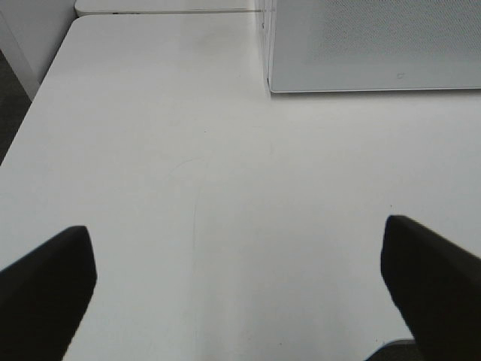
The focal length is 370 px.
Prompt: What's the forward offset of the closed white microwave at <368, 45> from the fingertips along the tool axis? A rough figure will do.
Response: ~40 cm

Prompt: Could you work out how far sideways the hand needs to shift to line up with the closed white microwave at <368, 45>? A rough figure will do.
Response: right 17 cm

